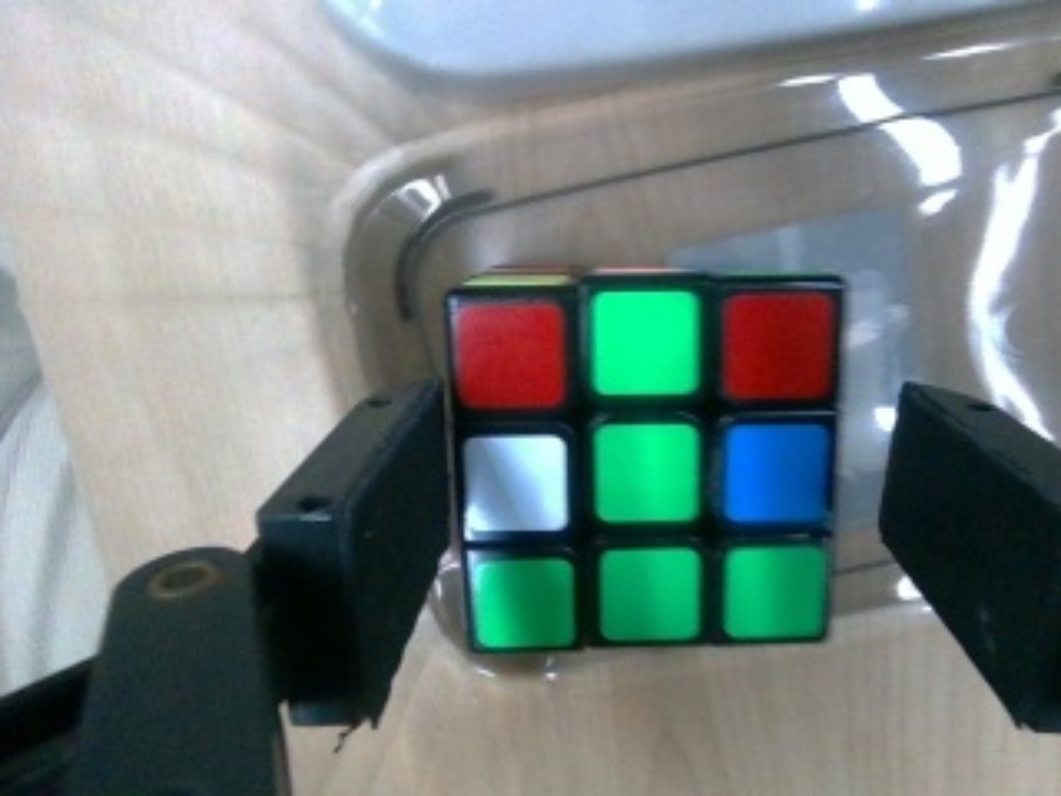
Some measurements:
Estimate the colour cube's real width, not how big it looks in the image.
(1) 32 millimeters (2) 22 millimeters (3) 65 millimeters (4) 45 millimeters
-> 4
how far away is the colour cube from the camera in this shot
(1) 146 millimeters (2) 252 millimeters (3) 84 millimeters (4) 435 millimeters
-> 3
